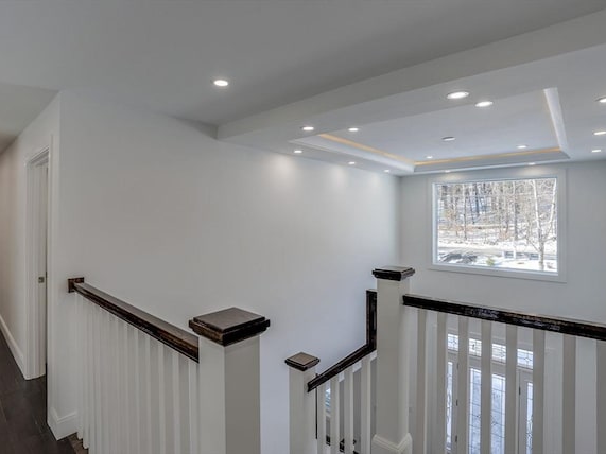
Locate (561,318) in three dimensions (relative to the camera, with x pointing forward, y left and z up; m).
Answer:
(1.29, -1.02, -0.36)

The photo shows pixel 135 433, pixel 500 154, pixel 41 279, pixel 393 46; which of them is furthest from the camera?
pixel 500 154

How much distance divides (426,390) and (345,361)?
0.76 meters

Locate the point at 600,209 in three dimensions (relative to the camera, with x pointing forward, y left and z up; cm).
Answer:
(467, -425, 25)

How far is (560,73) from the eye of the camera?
180 centimetres

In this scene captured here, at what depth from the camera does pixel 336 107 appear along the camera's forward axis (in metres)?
2.43

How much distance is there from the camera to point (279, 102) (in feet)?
8.93

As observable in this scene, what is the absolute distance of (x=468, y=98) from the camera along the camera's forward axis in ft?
7.20

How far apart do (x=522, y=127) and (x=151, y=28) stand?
3.62m

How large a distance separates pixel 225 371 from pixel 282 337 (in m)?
3.46

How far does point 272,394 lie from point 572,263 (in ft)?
15.6

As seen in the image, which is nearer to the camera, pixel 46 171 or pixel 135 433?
pixel 135 433

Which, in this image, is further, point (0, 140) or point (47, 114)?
point (0, 140)

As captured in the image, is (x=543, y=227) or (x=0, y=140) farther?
(x=543, y=227)

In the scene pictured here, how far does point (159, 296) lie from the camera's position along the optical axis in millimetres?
2932

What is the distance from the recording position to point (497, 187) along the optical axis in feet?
18.8

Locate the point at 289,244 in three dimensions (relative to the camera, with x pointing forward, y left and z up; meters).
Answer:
(4.32, 0.18, -0.23)

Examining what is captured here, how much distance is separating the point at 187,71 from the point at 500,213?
18.3 feet

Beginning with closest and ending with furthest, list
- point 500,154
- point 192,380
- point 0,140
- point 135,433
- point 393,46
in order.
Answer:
point 192,380, point 135,433, point 393,46, point 0,140, point 500,154

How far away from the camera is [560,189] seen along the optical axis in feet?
16.3

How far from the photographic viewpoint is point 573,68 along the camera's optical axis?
174cm

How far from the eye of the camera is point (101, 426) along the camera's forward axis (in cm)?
178

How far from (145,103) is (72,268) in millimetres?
1406
